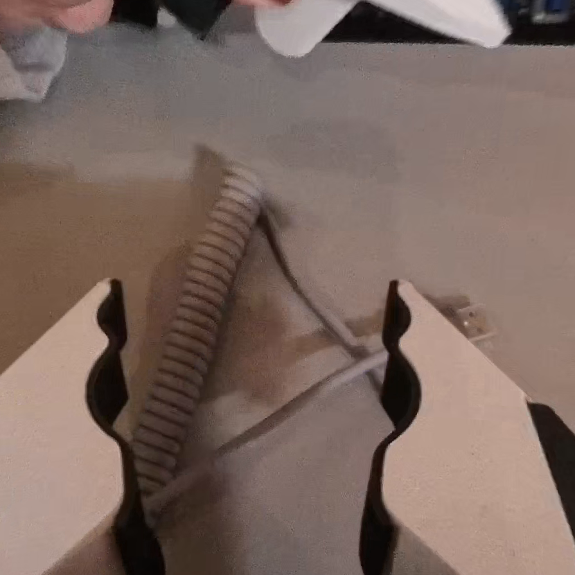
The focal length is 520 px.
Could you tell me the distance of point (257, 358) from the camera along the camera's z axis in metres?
0.185

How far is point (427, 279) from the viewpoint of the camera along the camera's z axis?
19.8cm

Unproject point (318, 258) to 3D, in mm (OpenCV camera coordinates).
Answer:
(11, -10, 201)

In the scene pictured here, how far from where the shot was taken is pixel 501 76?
0.771ft

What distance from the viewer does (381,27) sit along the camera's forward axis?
0.574 feet

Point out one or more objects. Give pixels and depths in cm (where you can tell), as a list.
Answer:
- ribbed grey sleeve (200, 326): 18.5 cm
- thin pale cable (330, 383)
- tabletop (574, 178): 21.5 cm

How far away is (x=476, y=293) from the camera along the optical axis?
196 millimetres

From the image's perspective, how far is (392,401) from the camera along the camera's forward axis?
104mm

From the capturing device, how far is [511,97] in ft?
0.756

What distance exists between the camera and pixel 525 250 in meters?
0.203
